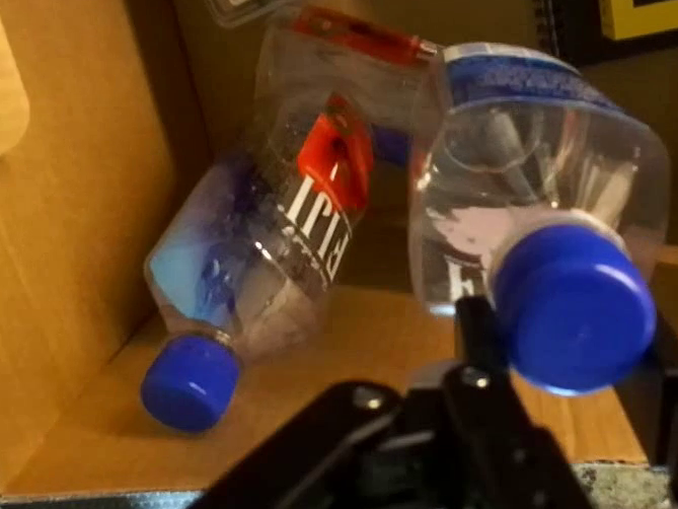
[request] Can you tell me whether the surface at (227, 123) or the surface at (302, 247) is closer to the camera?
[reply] It looks like the surface at (302, 247) is nearer.
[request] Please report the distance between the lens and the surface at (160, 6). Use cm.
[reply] It's roughly 43.1 cm from the lens.
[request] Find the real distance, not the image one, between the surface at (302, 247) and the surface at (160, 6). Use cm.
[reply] Straight line: 20.6 cm.
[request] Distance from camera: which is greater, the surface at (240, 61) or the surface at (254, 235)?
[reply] The surface at (240, 61) lies farther out.
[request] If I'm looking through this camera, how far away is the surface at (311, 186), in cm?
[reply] Close to 31.5 cm.
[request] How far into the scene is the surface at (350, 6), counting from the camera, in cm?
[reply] The surface at (350, 6) sits about 41.5 cm away.
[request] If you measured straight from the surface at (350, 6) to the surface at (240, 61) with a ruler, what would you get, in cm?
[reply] Around 7.3 cm.
